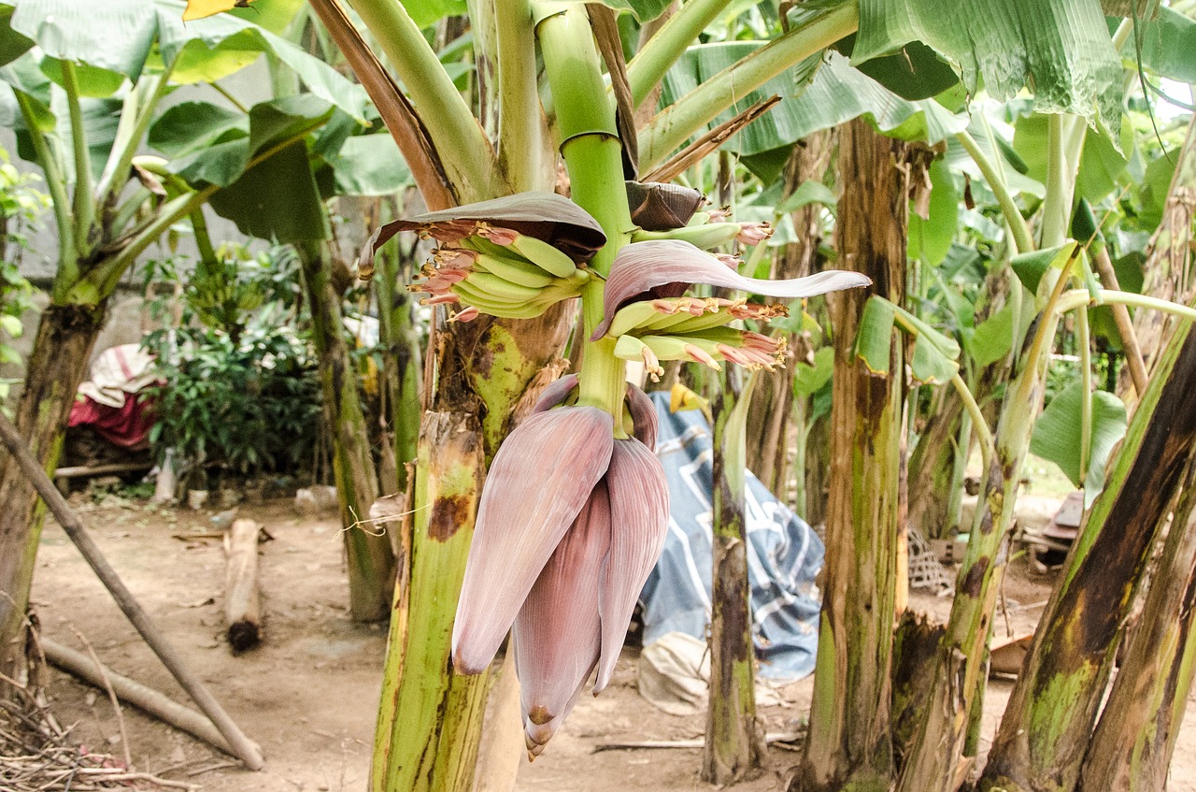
Looking through the camera, the wooden stick near [689, 743] is about 3.06 m away.
Of the banana bunch near [499, 274] and point [114, 29], the lower depth value goes to the banana bunch near [499, 274].
From the banana bunch near [499, 274] to the wooden stick near [689, 743] it is 2.12 m.
The photo places the unripe green banana near [498, 304] at a depth of 1.33 m.
Point [1123, 499] lies at roughly 2.06 m from the camera.
The camera sees the blue tarp near [765, 556] at a depth of 3.97 m.
Relative to the camera, point [208, 431] sits at a depth of 5.56 m.
In camera coordinates, point [277, 395] has a depth of 5.96 m.
